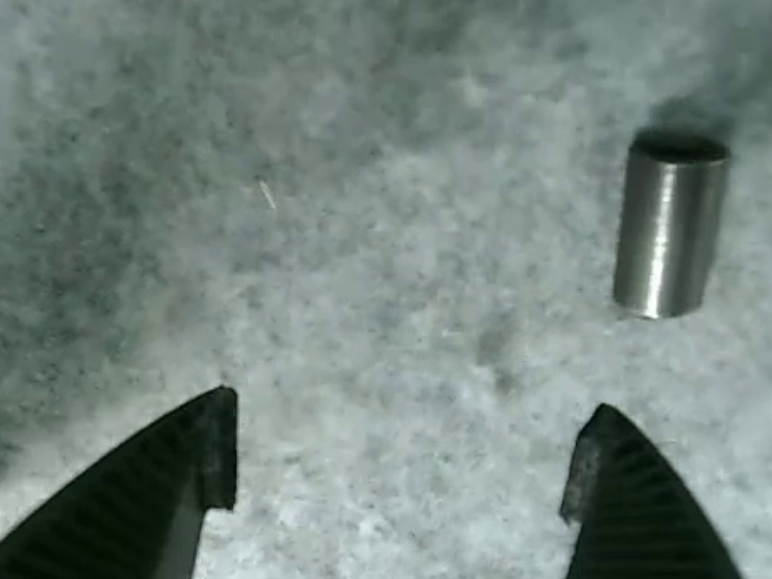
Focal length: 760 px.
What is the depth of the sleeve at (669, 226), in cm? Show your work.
Actual size ≈ 3.9 cm
Edge pixels: (657, 317), (682, 129)
Size in pixels = sqrt((682 - 657)^2 + (317 - 129)^2) = 190 px
Distance = focal length * actual size / size in pixels = 760 * 3.9 / 190 = 15.6 cm
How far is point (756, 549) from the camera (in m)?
0.20
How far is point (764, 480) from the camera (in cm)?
19.1
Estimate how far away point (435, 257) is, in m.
0.17
